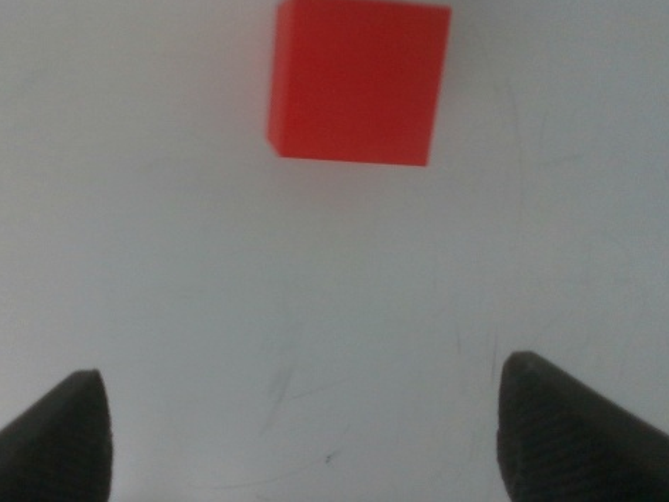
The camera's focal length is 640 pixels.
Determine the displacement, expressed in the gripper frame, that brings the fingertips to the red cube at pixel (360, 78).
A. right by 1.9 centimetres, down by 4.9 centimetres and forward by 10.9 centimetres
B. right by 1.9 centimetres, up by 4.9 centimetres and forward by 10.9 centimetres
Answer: B.
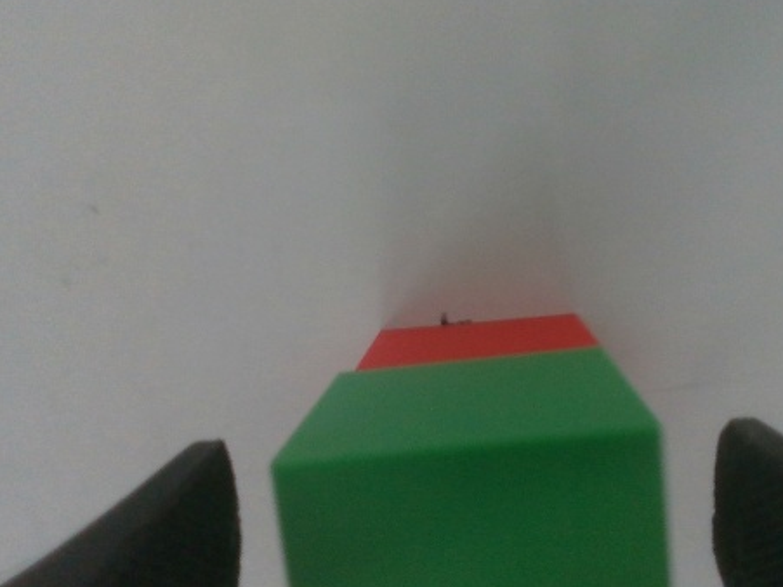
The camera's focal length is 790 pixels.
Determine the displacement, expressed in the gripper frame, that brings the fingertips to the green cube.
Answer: Left by 0.2 centimetres, up by 1.3 centimetres and back by 1.6 centimetres.
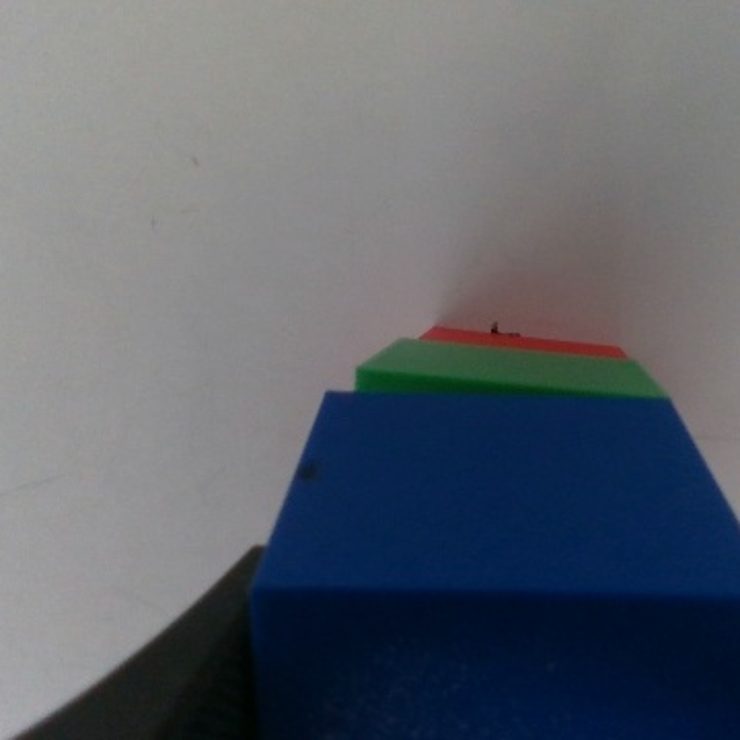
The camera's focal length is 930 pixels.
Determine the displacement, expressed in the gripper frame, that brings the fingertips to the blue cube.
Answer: Right by 0.1 centimetres, up by 1.3 centimetres and forward by 0.4 centimetres.
